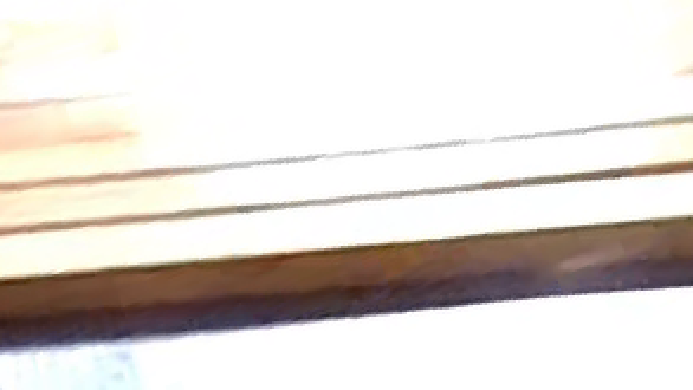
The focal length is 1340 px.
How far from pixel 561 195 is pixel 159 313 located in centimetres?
15.1

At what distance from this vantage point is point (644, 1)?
48.6 cm

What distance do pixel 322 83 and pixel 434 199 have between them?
2.25 inches

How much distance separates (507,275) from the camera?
505 mm

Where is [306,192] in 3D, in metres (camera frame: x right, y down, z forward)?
(-0.014, -0.001, 0.463)

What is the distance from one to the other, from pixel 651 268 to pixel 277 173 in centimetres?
15.0

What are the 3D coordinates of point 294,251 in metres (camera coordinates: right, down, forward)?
(-0.018, 0.019, 0.459)

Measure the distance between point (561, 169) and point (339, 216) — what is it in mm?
79

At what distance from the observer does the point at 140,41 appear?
0.479 metres

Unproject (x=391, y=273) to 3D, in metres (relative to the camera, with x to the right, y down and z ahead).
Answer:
(0.016, 0.028, 0.483)

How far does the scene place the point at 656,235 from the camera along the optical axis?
475mm

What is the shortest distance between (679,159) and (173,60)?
18.1 cm

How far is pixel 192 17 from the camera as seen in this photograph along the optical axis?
483 millimetres

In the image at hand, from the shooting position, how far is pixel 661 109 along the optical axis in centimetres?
47.3

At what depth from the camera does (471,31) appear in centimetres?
48.2

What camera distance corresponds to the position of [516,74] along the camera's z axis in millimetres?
477

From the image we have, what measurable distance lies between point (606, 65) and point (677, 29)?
0.029 m

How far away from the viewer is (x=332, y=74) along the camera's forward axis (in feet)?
1.560
